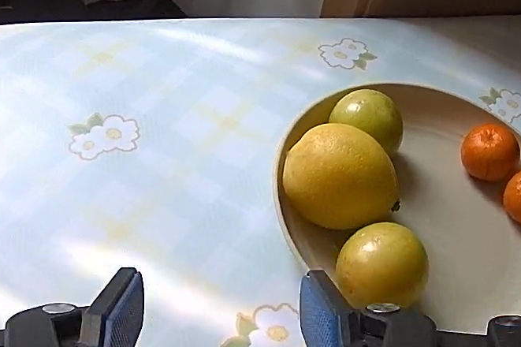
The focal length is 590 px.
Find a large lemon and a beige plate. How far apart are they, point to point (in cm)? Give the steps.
Large lemon: at (336, 176), depth ≈ 29.1 cm
Beige plate: at (494, 265), depth ≈ 32.0 cm
Difference across the image ≈ 11.9 cm
Depth difference = 32.0 − 29.1 = 2.9 cm
Straight-line distance = √(difference across the image² + depth difference²) = √(11.9² + 2.9²) = 12.2 cm
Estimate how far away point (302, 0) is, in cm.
66.1
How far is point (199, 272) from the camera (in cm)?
30.3
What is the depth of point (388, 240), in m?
0.271
